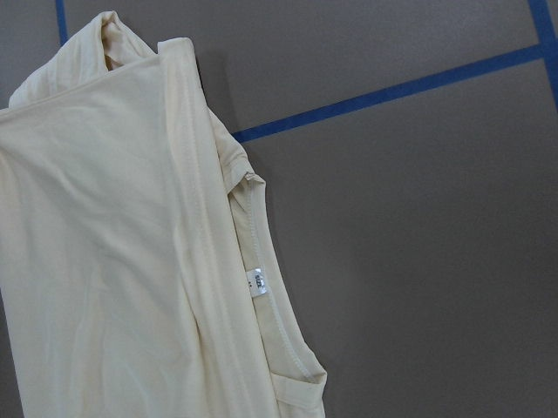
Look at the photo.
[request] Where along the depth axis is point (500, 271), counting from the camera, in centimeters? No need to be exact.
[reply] Maybe 27 cm.
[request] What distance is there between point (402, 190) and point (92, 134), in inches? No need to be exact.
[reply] Close to 11 in.
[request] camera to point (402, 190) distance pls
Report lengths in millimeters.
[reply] 290 mm from the camera.
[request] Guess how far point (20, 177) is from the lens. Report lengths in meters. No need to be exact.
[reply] Roughly 0.41 m.
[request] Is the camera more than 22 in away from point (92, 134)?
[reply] No.
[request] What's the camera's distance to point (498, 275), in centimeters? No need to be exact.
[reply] 27 cm or so.
